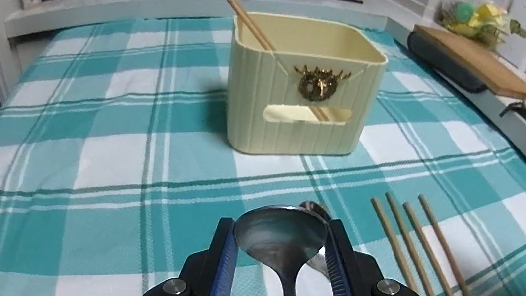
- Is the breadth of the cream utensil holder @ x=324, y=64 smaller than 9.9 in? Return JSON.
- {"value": true}
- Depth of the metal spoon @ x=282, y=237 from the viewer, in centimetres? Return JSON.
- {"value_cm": 12.0}
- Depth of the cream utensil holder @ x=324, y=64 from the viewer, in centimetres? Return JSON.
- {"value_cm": 27.8}
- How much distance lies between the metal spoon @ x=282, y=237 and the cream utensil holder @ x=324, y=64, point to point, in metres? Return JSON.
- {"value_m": 0.200}
